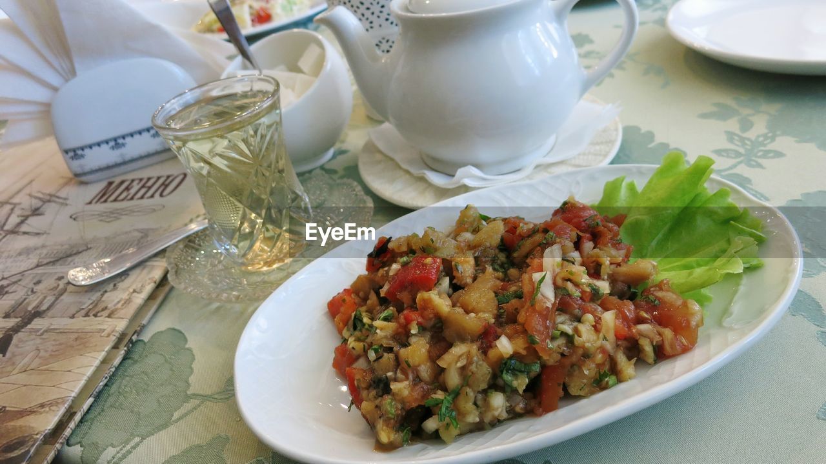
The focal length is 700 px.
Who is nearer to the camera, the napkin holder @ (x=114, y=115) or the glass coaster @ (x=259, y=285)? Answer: the glass coaster
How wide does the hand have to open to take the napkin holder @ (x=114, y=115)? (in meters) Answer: about 0.091 meters
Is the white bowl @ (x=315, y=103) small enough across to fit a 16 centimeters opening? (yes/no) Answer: yes
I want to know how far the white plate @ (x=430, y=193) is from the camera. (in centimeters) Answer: about 36.7 centimeters
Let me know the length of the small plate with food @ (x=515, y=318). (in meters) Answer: about 0.218 meters
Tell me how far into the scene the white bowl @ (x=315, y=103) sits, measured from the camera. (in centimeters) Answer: about 39.7 centimeters
